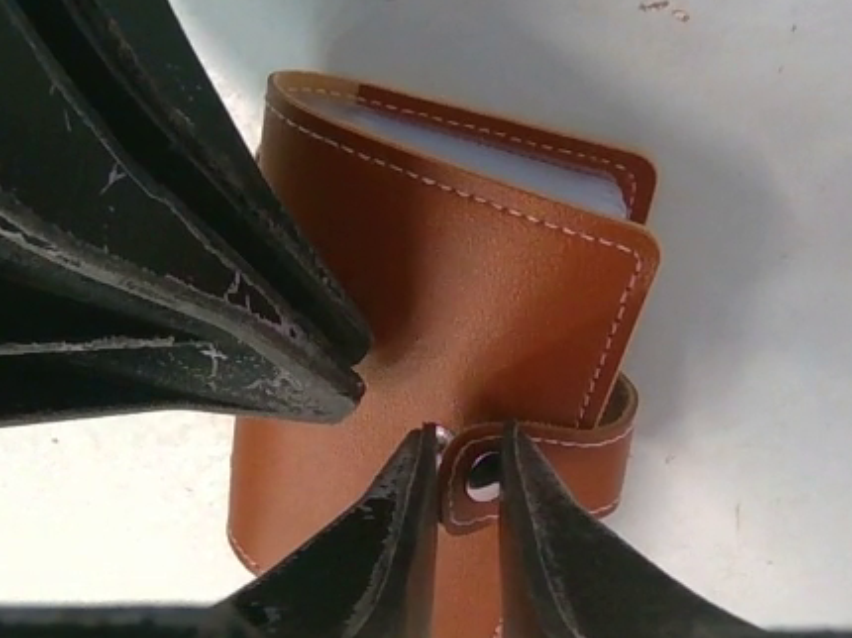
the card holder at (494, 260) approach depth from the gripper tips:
18 mm.
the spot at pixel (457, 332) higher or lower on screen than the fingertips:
Higher.
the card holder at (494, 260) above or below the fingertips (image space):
Above.
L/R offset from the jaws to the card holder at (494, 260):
Right by 5 mm.
